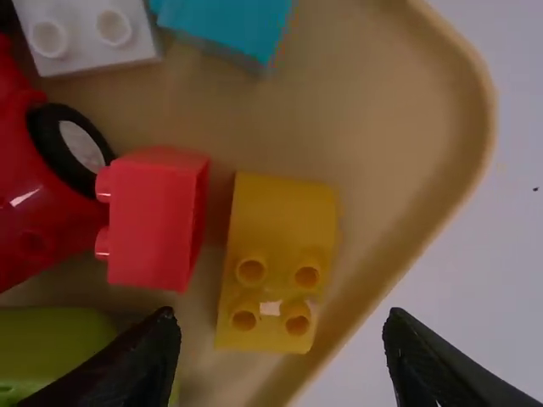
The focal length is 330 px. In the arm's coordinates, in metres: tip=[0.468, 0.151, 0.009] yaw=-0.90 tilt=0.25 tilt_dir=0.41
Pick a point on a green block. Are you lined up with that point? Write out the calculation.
Green block: pixel (51, 348)
Spot straight below the gripper: (279, 316)
Offset right in the image ≈ -0.057 m
Offset up in the image ≈ 0.003 m
Image right, in the arm's axes = (cos(yaw), sin(yaw)) = (cos(-0.90), sin(-0.90)) = (0.622, -0.783)
Image up, in the arm's axes = (-sin(yaw), cos(yaw)) = (0.783, 0.622)
Move = offset right × image right + offset up × image up = -0.057 × (0.622, -0.783) + 0.003 × (0.783, 0.622) = (-0.033, 0.046) m
Goal = tip + move = (0.468, 0.151) + (-0.033, 0.046) = (0.435, 0.197) m
Distance to move = √((-0.033)² + 0.046²) = 0.057 m
Lined up (within 0.02 m)? 0.057 ≥ 0.02, so no
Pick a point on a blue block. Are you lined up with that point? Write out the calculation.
Blue block: pixel (225, 24)
Spot straight below the gripper: (279, 316)
Offset right in the image ≈ -0.012 m
Offset up in the image ≈ 0.078 m
Image right, in the arm's axes = (cos(yaw), sin(yaw)) = (cos(-0.90), sin(-0.90)) = (0.622, -0.783)
Image up, in the arm's axes = (-sin(yaw), cos(yaw)) = (0.783, 0.622)
Move = offset right × image right + offset up × image up = -0.012 × (0.622, -0.783) + 0.078 × (0.783, 0.622) = (0.054, 0.058) m
Goal = tip + move = (0.468, 0.151) + (0.054, 0.058) = (0.522, 0.209) m
Distance to move = √(0.054² + 0.058²) = 0.079 m
Lined up (within 0.02 m)? 0.079 ≥ 0.02, so no
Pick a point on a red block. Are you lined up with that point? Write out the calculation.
Red block: pixel (153, 224)
Spot straight below the gripper: (279, 316)
Offset right in the image ≈ -0.031 m
Offset up in the image ≈ 0.033 m
Image right, in the arm's axes = (cos(yaw), sin(yaw)) = (cos(-0.90), sin(-0.90)) = (0.622, -0.783)
Image up, in the arm's axes = (-sin(yaw), cos(yaw)) = (0.783, 0.622)
Move = offset right × image right + offset up × image up = -0.031 × (0.622, -0.783) + 0.033 × (0.783, 0.622) = (0.007, 0.045) m
Goal = tip + move = (0.468, 0.151) + (0.007, 0.045) = (0.475, 0.196) m
Distance to move = √(0.007² + 0.045²) = 0.046 m
Lined up (within 0.02 m)? 0.046 ≥ 0.02, so no
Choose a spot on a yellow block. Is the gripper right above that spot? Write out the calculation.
Yellow block: pixel (288, 213)
Spot straight below the gripper: (279, 316)
Offset right in the image ≈ 0.003 m
Offset up in the image ≈ 0.032 m
Image right, in the arm's axes = (cos(yaw), sin(yaw)) = (cos(-0.90), sin(-0.90)) = (0.622, -0.783)
Image up, in the arm's axes = (-sin(yaw), cos(yaw)) = (0.783, 0.622)
Move = offset right × image right + offset up × image up = 0.003 × (0.622, -0.783) + 0.032 × (0.783, 0.622) = (0.027, 0.018) m
Goal = tip + move = (0.468, 0.151) + (0.027, 0.018) = (0.495, 0.169) m
Distance to move = √(0.027² + 0.018²) = 0.032 m
Lined up (within 0.02 m)? 0.032 ≥ 0.02, so no
